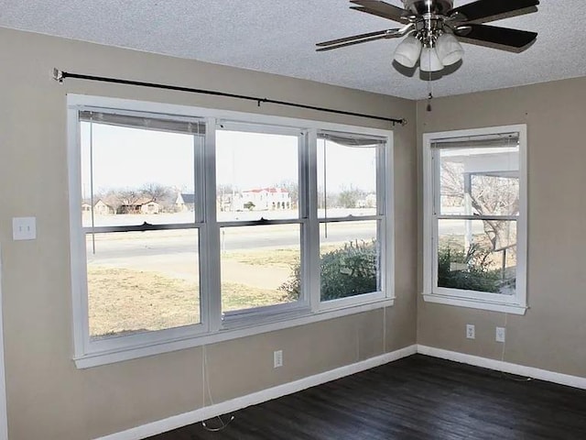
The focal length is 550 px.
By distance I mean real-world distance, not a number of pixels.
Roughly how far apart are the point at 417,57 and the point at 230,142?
1.90 meters

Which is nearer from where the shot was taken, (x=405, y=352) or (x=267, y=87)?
(x=267, y=87)

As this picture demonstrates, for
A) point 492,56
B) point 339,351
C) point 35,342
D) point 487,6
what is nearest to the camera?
point 487,6

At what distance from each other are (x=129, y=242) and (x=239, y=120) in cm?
116

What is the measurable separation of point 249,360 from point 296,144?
1694mm

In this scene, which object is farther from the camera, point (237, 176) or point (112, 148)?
point (237, 176)

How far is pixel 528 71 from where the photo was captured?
4.12 m

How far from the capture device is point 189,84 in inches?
144

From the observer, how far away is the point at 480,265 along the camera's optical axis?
4.97 metres

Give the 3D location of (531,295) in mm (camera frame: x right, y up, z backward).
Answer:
(2003, -634, -4605)

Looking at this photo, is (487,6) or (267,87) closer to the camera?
(487,6)

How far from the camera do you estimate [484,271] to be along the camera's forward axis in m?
4.94

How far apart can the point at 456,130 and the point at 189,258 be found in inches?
109

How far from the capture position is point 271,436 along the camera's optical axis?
3.48 m

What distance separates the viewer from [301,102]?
14.1 feet

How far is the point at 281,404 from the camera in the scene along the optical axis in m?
4.02

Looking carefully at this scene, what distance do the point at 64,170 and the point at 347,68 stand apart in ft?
6.74

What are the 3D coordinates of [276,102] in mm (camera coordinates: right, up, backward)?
(-120, 884, -4121)

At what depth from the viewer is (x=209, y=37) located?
3146 mm

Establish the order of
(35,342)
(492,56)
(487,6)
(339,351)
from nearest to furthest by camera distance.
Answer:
(487,6) → (35,342) → (492,56) → (339,351)

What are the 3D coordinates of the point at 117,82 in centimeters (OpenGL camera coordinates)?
(-106, 83, -332)

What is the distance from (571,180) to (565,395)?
5.47ft

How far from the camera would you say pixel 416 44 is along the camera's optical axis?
2.24m
